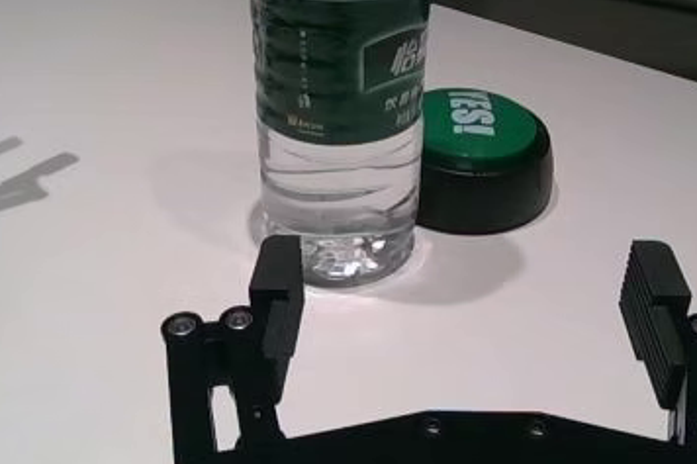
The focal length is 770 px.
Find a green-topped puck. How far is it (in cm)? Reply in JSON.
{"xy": [484, 147], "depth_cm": 32.0}
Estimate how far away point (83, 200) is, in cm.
34.0
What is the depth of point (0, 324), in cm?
27.7
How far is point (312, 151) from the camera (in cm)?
27.1
